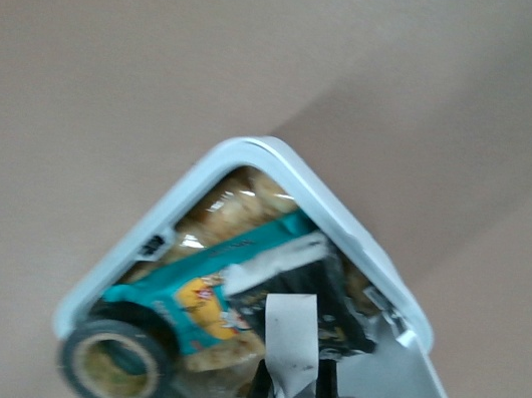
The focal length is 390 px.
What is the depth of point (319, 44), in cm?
26.6
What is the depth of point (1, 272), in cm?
31.7
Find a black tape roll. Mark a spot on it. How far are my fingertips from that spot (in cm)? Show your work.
Where the fingertips would meet: pixel (296, 380), depth ≈ 16.4 cm
Black tape roll: pixel (117, 357), depth ≈ 20.0 cm
Forward = object depth - fingertip depth = 20.0 - 16.4 = 3.6 cm
Right of the fingertips ≈ -9.5 cm
Down from the fingertips ≈ 0.2 cm
Total distance = sqrt(forward^2 + right^2 + down^2) = sqrt(3.6^2 + (-9.5)^2 + 0.2^2) = 10.2 cm
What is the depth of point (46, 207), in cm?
30.1
